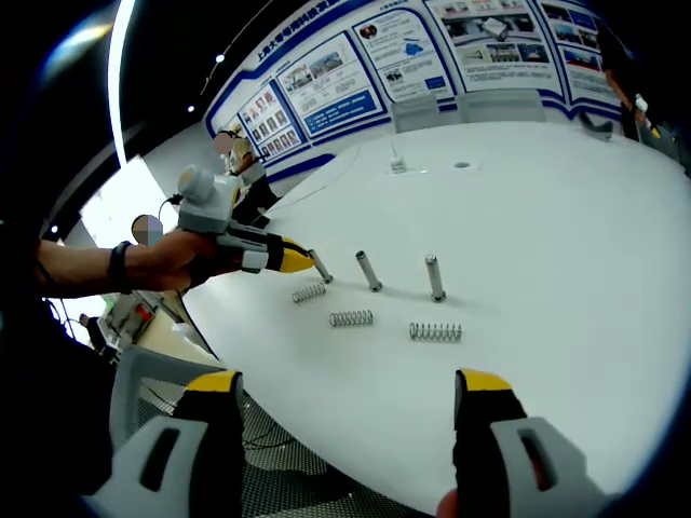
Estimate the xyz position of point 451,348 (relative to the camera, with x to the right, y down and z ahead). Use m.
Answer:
(0.095, 0.076, 0.188)

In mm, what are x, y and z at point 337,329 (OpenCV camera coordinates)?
(-15, 74, 264)

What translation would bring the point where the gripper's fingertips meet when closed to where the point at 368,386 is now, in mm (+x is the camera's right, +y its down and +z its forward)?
(14, 52, 69)

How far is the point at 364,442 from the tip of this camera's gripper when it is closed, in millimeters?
93

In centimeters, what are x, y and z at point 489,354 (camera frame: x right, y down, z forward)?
(12.5, 7.8, 16.5)

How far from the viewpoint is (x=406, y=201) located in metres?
0.430

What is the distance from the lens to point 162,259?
185mm

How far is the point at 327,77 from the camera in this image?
1.825 metres

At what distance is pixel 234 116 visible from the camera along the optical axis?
2.833m

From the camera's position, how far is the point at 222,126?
3.156 meters

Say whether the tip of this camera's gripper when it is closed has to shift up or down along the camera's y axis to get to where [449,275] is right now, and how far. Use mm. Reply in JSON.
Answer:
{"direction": "up", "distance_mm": 52}

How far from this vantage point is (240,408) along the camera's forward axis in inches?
3.36

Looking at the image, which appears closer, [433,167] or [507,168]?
[507,168]

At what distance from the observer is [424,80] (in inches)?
57.24

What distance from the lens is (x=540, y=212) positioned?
25.0cm

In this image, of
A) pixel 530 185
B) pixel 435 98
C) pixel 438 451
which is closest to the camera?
pixel 438 451

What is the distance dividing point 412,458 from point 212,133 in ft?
17.220

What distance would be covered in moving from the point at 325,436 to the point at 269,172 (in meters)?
4.047

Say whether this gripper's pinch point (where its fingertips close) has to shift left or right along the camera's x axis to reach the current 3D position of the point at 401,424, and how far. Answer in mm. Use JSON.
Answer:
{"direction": "right", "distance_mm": 39}

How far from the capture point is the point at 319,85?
1956 mm

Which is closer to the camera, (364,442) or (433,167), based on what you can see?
(364,442)

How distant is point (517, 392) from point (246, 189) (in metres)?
2.411

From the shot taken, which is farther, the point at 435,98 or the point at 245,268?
the point at 435,98

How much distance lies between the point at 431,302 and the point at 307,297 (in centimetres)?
18.0

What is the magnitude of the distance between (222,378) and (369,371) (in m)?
0.149

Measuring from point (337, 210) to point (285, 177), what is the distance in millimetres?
3361

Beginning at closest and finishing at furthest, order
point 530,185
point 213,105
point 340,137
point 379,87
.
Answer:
point 530,185
point 379,87
point 340,137
point 213,105
